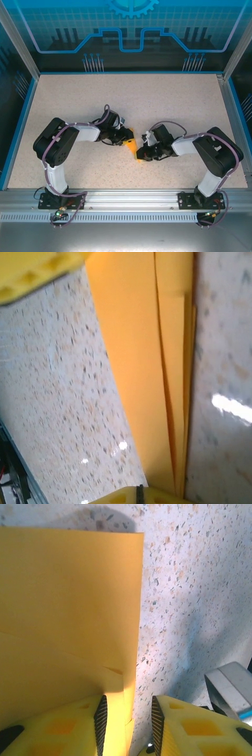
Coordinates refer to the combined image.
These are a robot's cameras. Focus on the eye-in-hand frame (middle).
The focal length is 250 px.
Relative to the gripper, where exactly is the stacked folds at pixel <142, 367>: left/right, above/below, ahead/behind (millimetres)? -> right by 0 mm, up by 51 mm, forward by 1 mm
